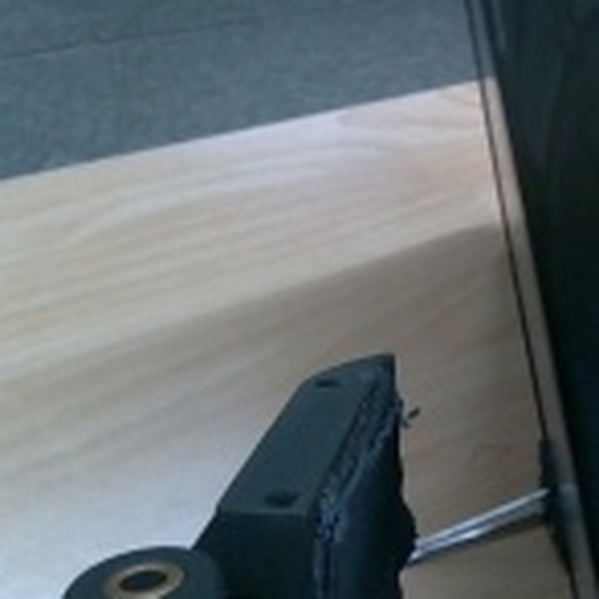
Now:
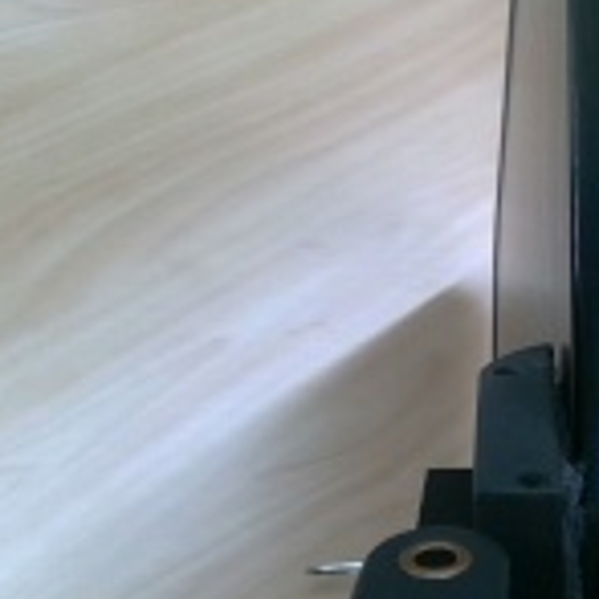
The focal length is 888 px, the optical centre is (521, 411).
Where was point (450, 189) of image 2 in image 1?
out of view
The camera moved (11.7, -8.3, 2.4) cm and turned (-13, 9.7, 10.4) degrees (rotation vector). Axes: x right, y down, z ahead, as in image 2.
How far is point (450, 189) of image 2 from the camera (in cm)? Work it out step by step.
In image 1: out of view, so can't triangulate
Depth by eye ≈ 43.4 cm
